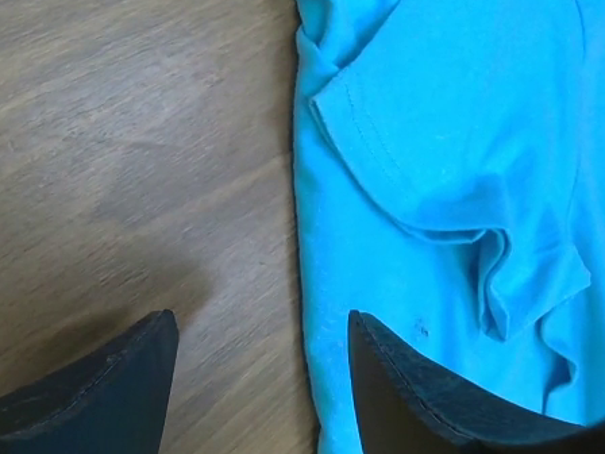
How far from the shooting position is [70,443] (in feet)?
0.243

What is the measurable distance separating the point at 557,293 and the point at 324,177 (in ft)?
0.399

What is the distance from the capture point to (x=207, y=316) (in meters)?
0.171

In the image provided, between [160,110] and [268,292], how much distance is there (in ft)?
0.231

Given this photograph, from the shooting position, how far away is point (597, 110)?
11.20 inches

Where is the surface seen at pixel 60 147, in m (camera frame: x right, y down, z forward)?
(-0.066, -0.021, 0.143)

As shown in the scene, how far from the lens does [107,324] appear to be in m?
0.152

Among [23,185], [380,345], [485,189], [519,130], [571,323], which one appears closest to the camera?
[380,345]

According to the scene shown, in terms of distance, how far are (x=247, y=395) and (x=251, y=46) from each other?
0.387 feet

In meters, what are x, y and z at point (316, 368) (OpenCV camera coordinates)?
(0.005, 0.052, 0.192)

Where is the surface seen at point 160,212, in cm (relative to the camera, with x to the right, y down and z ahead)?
(-4.3, -0.4, 16.0)

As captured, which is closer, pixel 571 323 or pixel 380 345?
pixel 380 345

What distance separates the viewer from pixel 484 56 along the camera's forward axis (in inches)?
8.73

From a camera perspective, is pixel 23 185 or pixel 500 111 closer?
pixel 23 185

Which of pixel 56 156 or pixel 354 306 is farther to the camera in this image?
pixel 354 306

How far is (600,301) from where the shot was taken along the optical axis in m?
0.284

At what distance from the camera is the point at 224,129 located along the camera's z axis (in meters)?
0.172

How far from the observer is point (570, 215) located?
10.88 inches

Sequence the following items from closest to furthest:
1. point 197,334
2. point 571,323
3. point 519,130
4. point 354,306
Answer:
point 197,334 → point 354,306 → point 519,130 → point 571,323

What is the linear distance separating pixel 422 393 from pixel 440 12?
0.166 metres

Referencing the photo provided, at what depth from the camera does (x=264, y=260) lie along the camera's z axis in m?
0.183

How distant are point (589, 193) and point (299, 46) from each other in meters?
0.186

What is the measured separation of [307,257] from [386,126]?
0.055 meters
